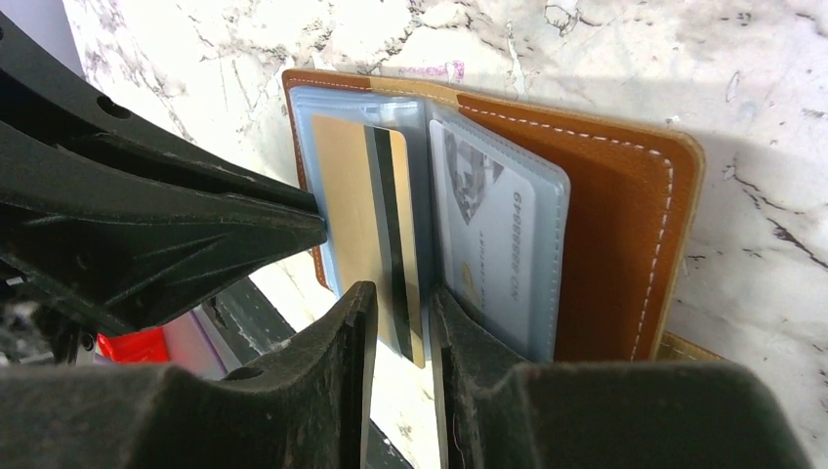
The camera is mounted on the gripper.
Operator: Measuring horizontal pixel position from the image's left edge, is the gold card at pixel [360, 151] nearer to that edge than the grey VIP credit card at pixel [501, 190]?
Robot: yes
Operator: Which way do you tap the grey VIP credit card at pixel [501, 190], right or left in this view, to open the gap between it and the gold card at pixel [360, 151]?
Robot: right
